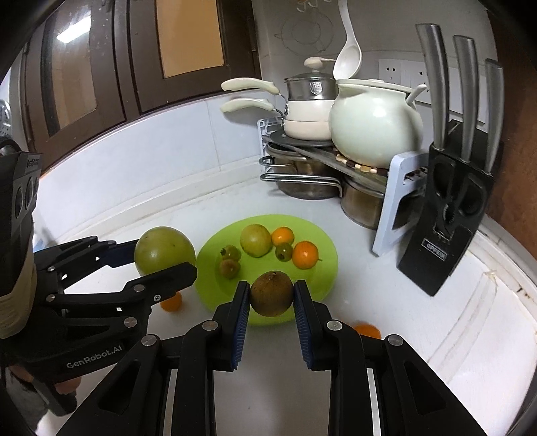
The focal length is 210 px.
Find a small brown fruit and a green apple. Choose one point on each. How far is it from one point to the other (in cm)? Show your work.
Small brown fruit: at (271, 293), depth ≈ 10.6 cm
Green apple: at (256, 240), depth ≈ 30.8 cm
Difference across the image ≈ 3.0 cm
Depth difference = 30.8 − 10.6 = 20.2 cm
Distance = √(difference across the image² + depth difference²) = √(3.0² + 20.2²) = 20.4 cm
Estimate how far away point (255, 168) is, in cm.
56.6
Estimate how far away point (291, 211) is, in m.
0.432
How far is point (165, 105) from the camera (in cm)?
42.1
